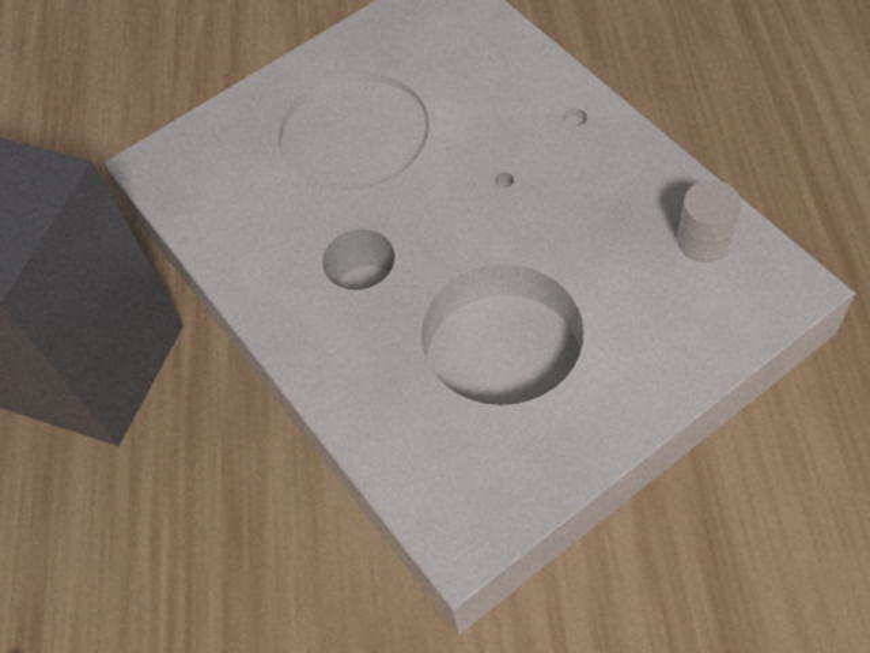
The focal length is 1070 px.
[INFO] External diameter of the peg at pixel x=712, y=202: 1.4cm
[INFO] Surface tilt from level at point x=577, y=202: 0°
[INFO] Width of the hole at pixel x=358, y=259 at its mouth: 2.0cm
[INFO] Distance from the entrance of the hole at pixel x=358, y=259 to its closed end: 1.8cm
